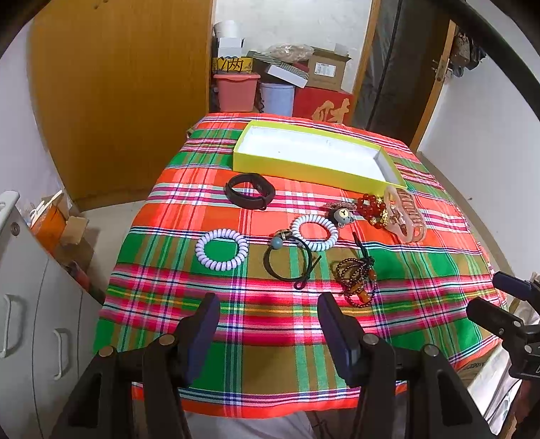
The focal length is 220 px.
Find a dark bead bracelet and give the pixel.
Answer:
(356, 281)

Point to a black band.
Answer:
(250, 191)

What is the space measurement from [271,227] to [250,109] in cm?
97.2

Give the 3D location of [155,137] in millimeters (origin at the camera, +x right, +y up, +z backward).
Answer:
(-464, 346, -762)

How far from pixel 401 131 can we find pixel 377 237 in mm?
2136

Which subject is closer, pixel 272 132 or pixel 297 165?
pixel 297 165

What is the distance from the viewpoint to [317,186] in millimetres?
320

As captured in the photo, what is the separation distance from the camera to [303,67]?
0.967 m

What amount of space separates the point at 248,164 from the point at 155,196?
142mm

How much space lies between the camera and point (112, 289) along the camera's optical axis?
0.168 meters

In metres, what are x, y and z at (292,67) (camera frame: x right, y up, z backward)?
(0.116, 0.796, -0.934)

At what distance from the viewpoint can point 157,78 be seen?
1.939 ft

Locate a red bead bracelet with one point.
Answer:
(370, 209)

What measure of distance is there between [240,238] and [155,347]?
16.8 cm

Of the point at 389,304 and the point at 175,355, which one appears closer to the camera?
the point at 175,355

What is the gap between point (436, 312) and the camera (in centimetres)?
18.5

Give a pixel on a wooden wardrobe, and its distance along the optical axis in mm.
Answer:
(120, 80), 534 mm

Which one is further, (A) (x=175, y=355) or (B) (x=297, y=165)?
(B) (x=297, y=165)

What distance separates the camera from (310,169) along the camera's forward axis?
0.305m

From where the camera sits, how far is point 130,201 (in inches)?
37.69

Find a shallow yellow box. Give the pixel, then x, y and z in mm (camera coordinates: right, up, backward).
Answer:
[310, 171], at (58, 71, -307)

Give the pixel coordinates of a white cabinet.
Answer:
[21, 293]

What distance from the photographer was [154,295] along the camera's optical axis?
0.577ft
